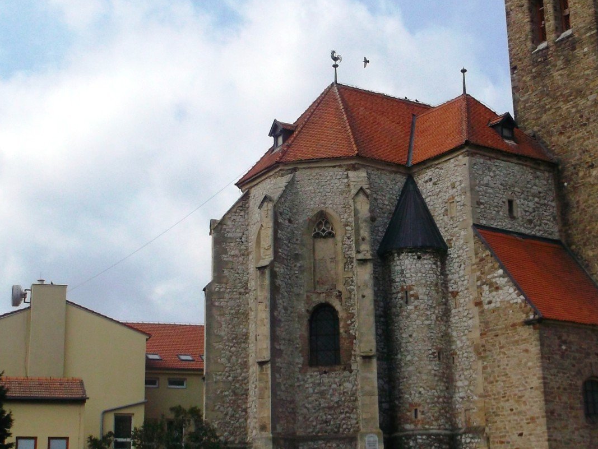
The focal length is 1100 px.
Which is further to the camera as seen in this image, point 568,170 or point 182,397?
point 182,397

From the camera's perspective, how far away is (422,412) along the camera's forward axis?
1240 inches

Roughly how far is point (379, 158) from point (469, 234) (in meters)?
4.17

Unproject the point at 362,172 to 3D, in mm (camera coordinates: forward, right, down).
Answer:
(34007, 1985, -1618)

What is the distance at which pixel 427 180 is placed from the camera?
34570 mm

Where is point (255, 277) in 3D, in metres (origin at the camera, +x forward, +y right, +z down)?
(33.70, -1.33, 1.60)

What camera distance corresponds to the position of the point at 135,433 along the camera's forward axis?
37674mm

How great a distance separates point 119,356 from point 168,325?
1088 centimetres

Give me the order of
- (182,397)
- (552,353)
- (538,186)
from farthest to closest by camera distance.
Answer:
1. (182,397)
2. (538,186)
3. (552,353)

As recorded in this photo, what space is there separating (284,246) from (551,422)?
9.72 metres

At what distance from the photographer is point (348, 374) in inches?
1284

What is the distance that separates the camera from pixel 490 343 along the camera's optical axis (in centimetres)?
3067

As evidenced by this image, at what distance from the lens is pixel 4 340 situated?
140ft

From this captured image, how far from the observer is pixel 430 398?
104ft

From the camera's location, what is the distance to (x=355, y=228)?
1303 inches

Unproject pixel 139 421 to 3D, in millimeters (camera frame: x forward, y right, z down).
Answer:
(42248, -6043, 7445)

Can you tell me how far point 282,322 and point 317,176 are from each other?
4737 mm

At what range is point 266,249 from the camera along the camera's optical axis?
1312 inches

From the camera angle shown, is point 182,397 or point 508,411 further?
point 182,397

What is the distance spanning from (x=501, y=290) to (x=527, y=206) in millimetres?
4343

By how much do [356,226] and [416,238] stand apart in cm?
186

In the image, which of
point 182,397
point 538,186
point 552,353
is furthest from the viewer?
point 182,397
